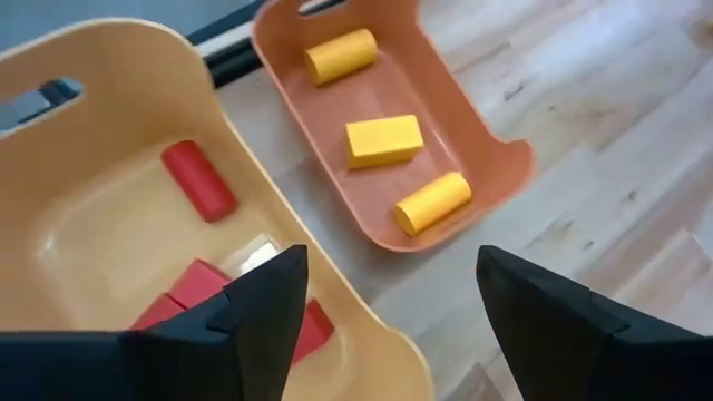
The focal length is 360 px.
<question>How should I move, left or right, to get my gripper in line with the orange bin @ (490, 157)? Answer in JSON.</question>
<answer>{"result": "right"}</answer>
<question>Left/right offset of the yellow bin @ (67, 224) with respect to the end effector? (Unit: cm) No need to be exact. Answer in JSON. Positive means right.</question>
<answer>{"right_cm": -23}</answer>
<question>What depth does the camera see the yellow bin @ (67, 224) at? (Unit: cm) No need to be exact. Answer in JSON.</question>
<answer>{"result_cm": 26}</answer>
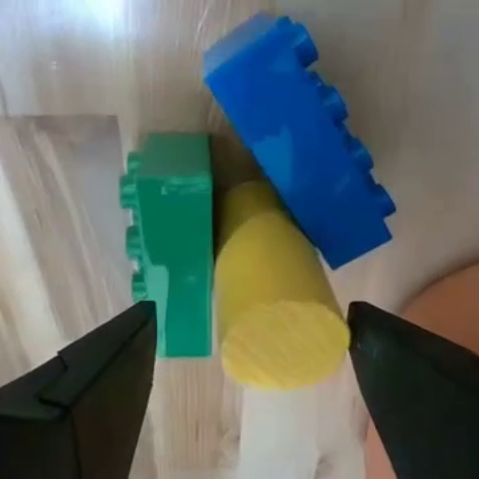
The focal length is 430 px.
<question>How should I move, left or right, to get my gripper in line with the green block @ (170, 253)? Answer in JSON.</question>
<answer>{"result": "left"}</answer>
<question>What depth does the camera see the green block @ (170, 253) at? (Unit: cm) No need to be exact. Answer in JSON.</question>
<answer>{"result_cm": 11}</answer>
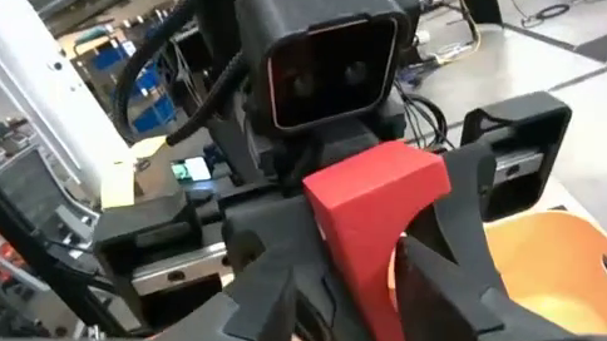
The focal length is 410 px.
<question>What depth does the camera see the red block @ (375, 232) at? (Unit: cm) No need to be exact. Answer in JSON.</question>
<answer>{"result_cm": 11}</answer>
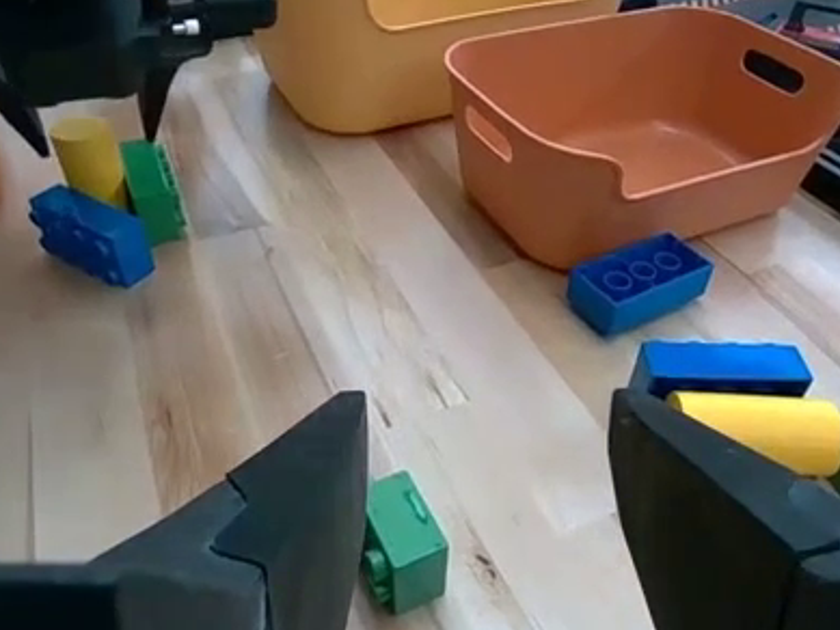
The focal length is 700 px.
<question>What depth does the camera see the green block @ (404, 542) at? (Unit: cm) No need to be exact. Answer in JSON.</question>
<answer>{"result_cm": 22}</answer>
